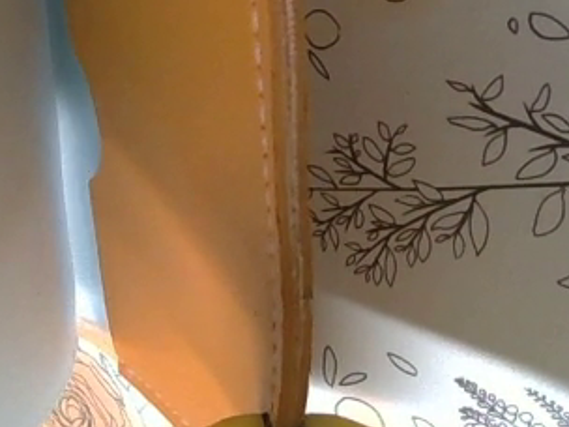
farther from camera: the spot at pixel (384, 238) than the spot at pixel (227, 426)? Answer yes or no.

yes

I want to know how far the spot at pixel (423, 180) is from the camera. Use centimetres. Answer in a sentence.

The z-distance from the camera to the spot at pixel (423, 180) is 10.2 cm.

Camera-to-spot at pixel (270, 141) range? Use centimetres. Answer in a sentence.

Judging by eye, the spot at pixel (270, 141) is 9.1 cm from the camera.

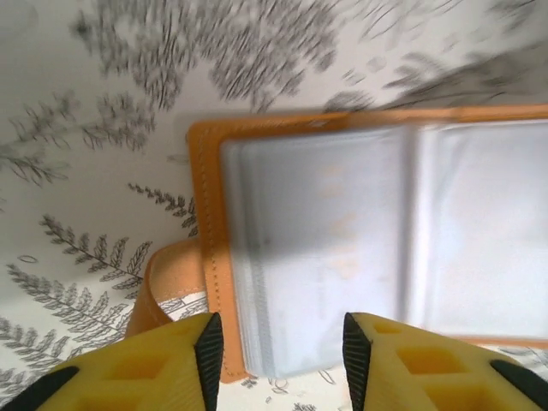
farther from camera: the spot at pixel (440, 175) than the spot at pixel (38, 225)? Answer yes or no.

yes

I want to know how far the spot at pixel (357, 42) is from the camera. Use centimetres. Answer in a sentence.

The z-distance from the camera to the spot at pixel (357, 42) is 12.2 cm.

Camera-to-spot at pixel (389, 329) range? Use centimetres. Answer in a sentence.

Judging by eye, the spot at pixel (389, 329) is 7.8 cm from the camera.

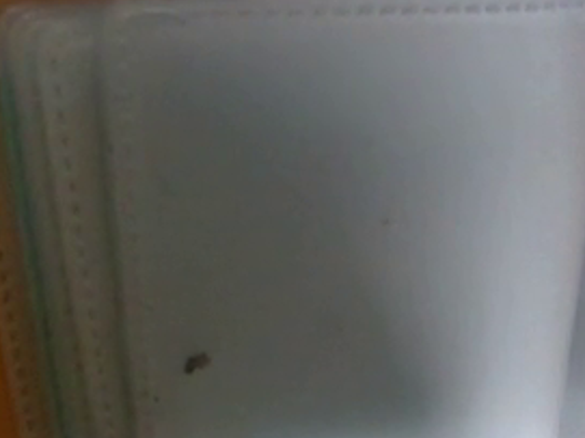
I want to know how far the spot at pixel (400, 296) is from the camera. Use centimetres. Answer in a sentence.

The z-distance from the camera to the spot at pixel (400, 296) is 9.4 cm.

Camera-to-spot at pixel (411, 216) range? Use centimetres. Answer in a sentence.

Judging by eye, the spot at pixel (411, 216) is 9.1 cm from the camera.

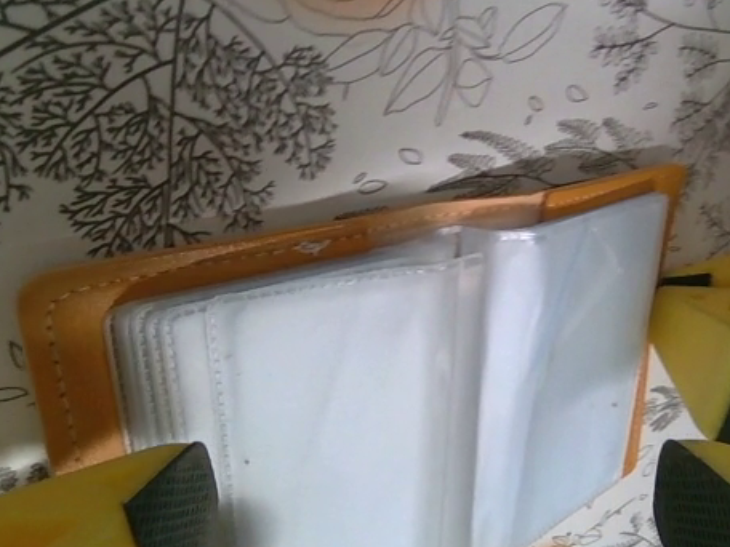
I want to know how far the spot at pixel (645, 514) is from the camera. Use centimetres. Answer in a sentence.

The z-distance from the camera to the spot at pixel (645, 514) is 22.6 cm.

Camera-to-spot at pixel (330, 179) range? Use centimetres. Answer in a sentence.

Judging by eye, the spot at pixel (330, 179) is 11.7 cm from the camera.

